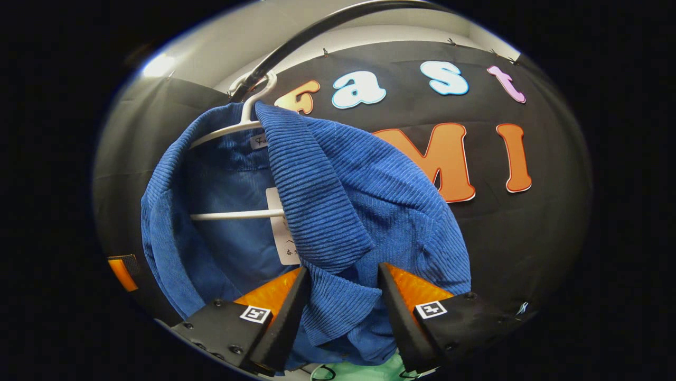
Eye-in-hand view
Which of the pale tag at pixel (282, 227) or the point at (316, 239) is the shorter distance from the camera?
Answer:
point at (316, 239)
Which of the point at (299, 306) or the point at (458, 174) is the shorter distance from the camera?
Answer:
point at (299, 306)
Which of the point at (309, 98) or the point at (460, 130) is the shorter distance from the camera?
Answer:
point at (460, 130)
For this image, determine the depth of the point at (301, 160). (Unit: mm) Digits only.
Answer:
108
